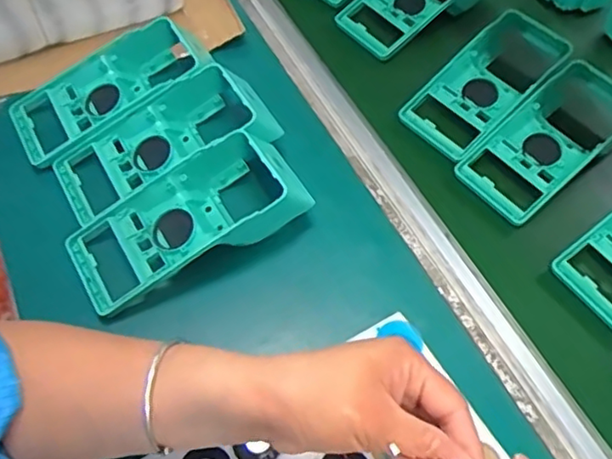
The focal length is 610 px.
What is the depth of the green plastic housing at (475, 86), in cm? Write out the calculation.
Endpoints: (423, 139), (544, 26)
True size ≈ 16.7 cm
Apparent size = √((544 - 423)² + (139 - 26)²) = 166 px
Distance = focal length × true size / apparent size = 610 × 16.7 / 166 = 61.4 cm
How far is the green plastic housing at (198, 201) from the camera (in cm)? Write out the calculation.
Endpoints: (79, 275), (288, 165)
True size ≈ 18.7 cm
Apparent size = √((288 - 79)² + (275 - 165)²) = 236 px
Distance = focal length × true size / apparent size = 610 × 18.7 / 236 = 48.3 cm
